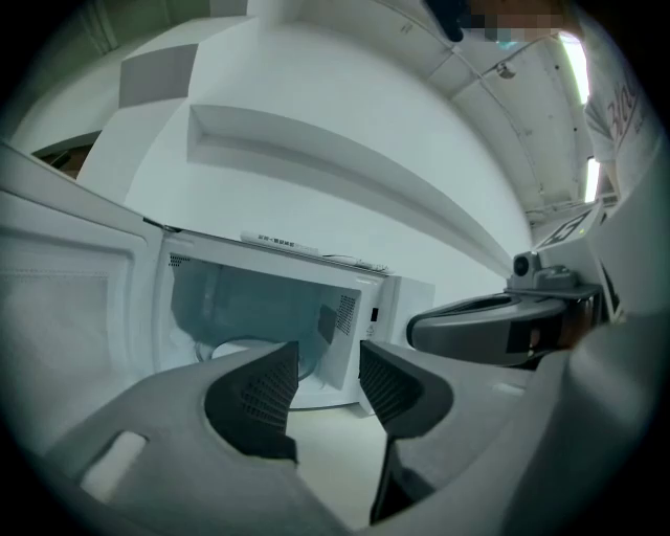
Ranking the spot at (259, 278) and the spot at (371, 242) by depth, the farther comes out as the spot at (371, 242).
The camera depth at the spot at (254, 241) is 0.204 m.
Of the spot at (447, 280) and the spot at (329, 366), the more remote from the camera is the spot at (447, 280).
